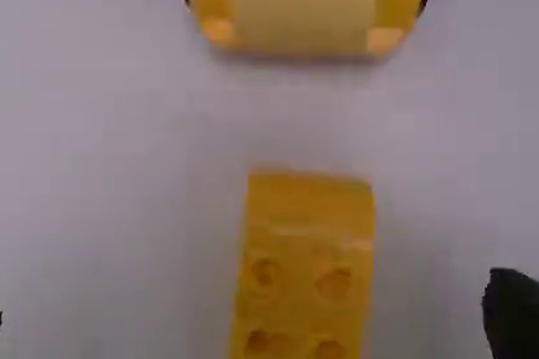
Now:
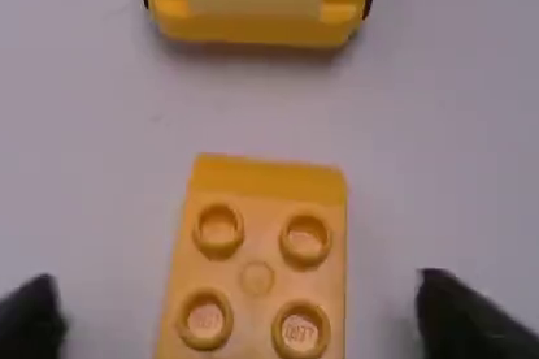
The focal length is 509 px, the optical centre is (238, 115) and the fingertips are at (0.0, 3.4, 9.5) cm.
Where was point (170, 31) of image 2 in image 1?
[213, 40]
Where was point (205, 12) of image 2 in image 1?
[251, 39]
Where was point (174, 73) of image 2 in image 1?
[218, 70]
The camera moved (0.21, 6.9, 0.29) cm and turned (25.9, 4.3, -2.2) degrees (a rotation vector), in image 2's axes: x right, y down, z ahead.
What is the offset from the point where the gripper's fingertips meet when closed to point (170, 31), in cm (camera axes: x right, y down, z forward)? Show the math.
In image 1: (213, 40)
Lens distortion: small
Corrected for the turn = (213, 40) rotated by (-25.9, -4.3, 2.2) degrees = (171, 274)
Parallax in y = 274 - 31 = 243 px
Pixels from centre = 274 - 115 = 159 px
Depth = (focal length * move down - pixels from centre * move ahead) / parallax = (509 * 6.9 - 159 * 0.29) / 243 = (3512.1 - 46.11) / 243 = 3465.99 / 243 = 14.3 cm
Right of the camera = (x - centre x) * depth / focal length = (170 - 238) * 14.3 / 509 = -1.9 cm
Down from the camera = (y - centre y) * depth / focal length = (31 - 115) * 14.3 / 509 = -2.4 cm
From the fingertips = (right, down, depth) - fingertips = (-1.9, -2.4, 14.3) - (0.0, 3.4, 9.5) = (-1.9, -5.8, 4.8) cm
Is that point where the fingertips would close? no
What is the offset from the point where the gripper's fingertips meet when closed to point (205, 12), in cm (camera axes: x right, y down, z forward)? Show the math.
In image 1: (251, 39)
Lens distortion: small
Corrected for the turn = (251, 39) rotated by (-25.9, -4.3, 2.2) degrees = (210, 274)
Parallax in y = 274 - 12 = 262 px
Pixels from centre = 274 - 115 = 159 px
Depth = (focal length * move down - pixels from centre * move ahead) / parallax = (509 * 6.9 - 159 * 0.29) / 262 = (3512.1 - 46.11) / 262 = 3465.99 / 262 = 13.2 cm
Right of the camera = (x - centre x) * depth / focal length = (205 - 238) * 13.2 / 509 = -0.9 cm
Down from the camera = (y - centre y) * depth / focal length = (12 - 115) * 13.2 / 509 = -2.7 cm
From the fingertips = (right, down, depth) - fingertips = (-0.9, -2.7, 13.2) - (0.0, 3.4, 9.5) = (-0.9, -6.1, 3.7) cm
Is that point where the fingertips would close? no
